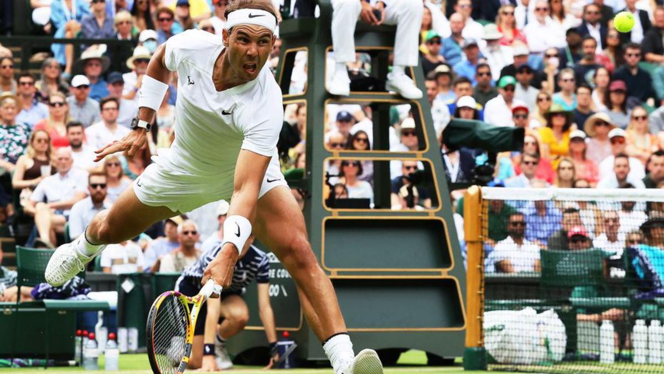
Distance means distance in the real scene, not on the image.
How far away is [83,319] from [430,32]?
7.84 metres

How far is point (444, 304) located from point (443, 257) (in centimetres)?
46

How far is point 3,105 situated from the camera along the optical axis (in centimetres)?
1515

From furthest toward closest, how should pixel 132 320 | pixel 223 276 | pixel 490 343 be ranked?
pixel 132 320
pixel 490 343
pixel 223 276

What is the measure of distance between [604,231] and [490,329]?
194 cm

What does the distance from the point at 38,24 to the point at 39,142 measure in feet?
11.8

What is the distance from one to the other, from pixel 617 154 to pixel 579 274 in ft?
15.8

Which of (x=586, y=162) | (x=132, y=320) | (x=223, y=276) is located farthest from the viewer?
(x=586, y=162)

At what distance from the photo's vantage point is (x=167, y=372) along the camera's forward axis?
21.4 ft

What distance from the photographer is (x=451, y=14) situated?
19562 mm

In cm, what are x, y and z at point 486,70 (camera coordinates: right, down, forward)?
(224, -169, 1772)

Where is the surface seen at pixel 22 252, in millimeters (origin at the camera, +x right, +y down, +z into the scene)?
(-3009, 640, 11867)

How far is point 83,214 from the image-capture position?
1400 centimetres

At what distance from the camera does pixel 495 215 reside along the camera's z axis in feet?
40.0

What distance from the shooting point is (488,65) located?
60.4ft

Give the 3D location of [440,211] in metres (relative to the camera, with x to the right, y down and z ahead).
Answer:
(1.06, 0.24, 11.92)

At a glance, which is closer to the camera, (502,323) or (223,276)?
(223,276)

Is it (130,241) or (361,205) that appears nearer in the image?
(361,205)

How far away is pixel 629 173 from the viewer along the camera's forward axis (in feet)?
52.6

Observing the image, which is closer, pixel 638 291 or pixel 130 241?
pixel 638 291

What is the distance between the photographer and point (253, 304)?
12102mm

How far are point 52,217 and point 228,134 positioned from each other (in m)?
7.47

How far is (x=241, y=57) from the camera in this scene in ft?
22.6
